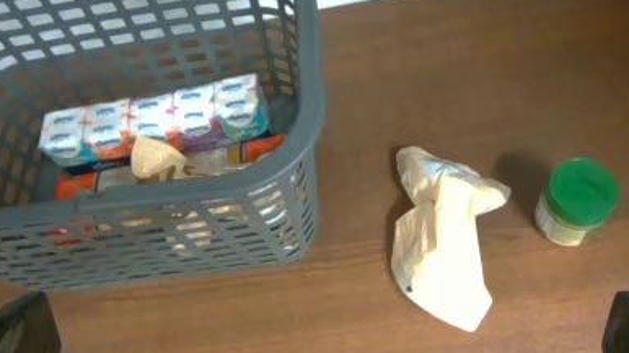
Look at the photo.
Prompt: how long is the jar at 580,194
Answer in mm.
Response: 97

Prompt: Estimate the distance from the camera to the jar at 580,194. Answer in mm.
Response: 524

